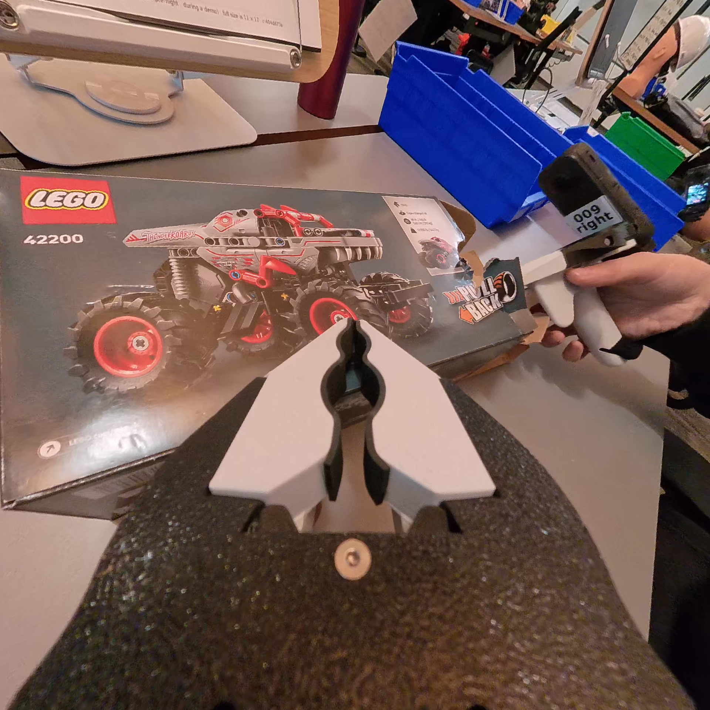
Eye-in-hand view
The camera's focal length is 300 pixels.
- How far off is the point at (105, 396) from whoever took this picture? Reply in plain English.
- The point at (105, 396) appears at a camera distance of 9.9 cm.
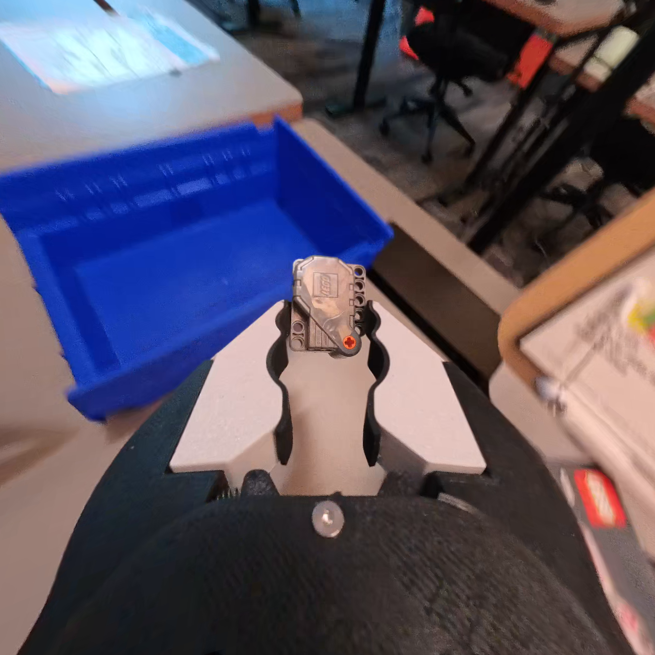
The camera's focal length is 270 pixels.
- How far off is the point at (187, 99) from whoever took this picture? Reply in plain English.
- The point at (187, 99) appears at a camera distance of 44.7 cm.
